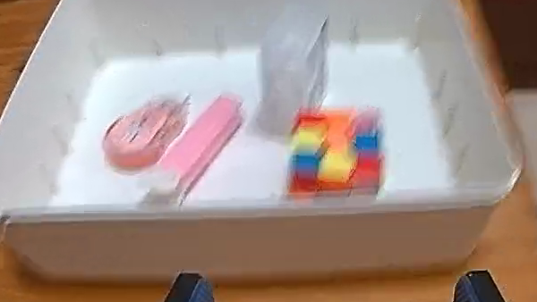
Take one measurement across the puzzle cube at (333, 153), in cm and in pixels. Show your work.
Real size ~ 5.4 cm
Edges: (291, 153), (383, 153)
Size in the image = 383 - 291 = 92 px
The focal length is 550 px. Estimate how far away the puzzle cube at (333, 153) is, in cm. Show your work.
Depth = focal length * real size / size in the image = 550 * 5.4 / 92 = 32.3 cm
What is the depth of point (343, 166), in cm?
31.6
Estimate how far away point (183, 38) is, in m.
0.46
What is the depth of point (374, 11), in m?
0.46
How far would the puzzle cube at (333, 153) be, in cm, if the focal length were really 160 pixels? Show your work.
Depth = focal length * real size / size in the image = 160 * 5.4 / 92 = 9.4 cm
